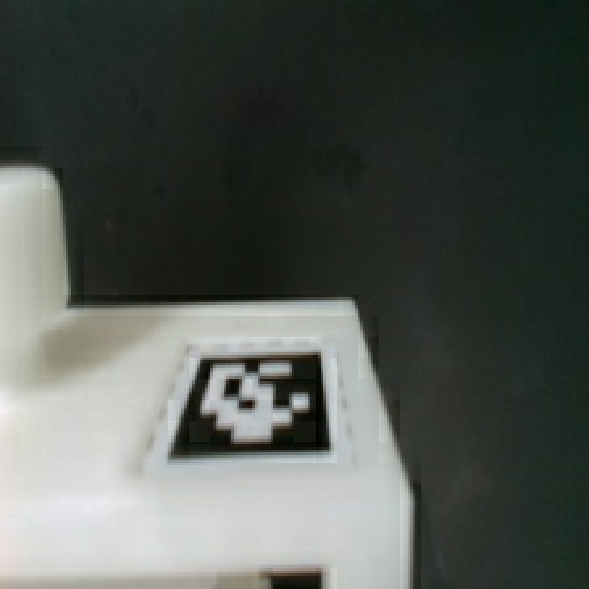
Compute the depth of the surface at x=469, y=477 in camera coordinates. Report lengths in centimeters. 15cm
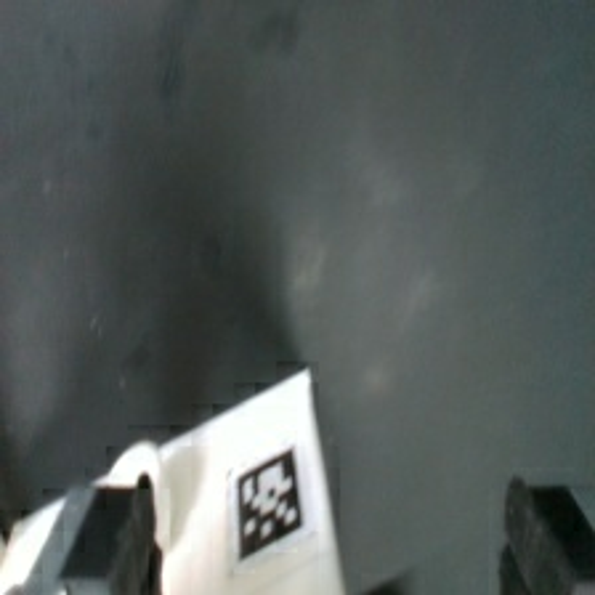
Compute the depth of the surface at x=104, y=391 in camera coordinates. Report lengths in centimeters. 15cm
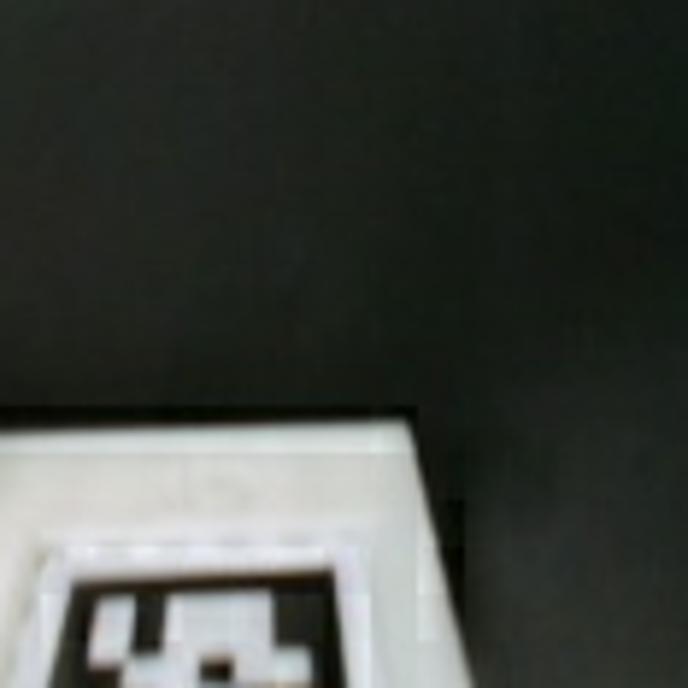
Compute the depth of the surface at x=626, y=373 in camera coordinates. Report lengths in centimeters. 9cm
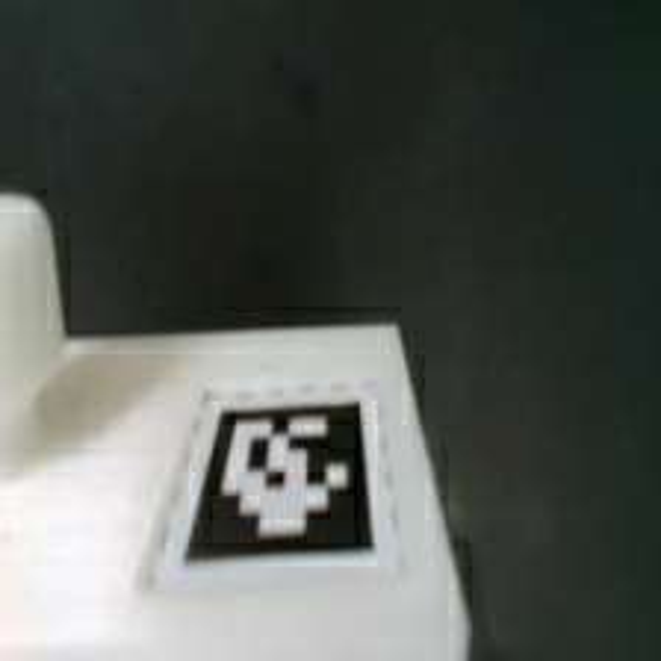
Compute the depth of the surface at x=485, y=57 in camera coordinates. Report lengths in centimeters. 13cm
